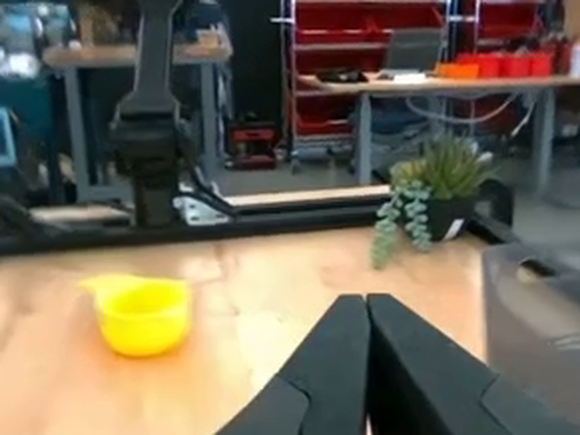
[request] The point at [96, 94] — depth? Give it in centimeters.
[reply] 261.2 cm
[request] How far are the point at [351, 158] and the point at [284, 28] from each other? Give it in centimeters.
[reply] 95.8 cm
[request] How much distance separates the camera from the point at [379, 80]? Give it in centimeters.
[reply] 347.7 cm
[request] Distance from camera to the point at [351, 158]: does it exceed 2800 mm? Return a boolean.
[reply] true
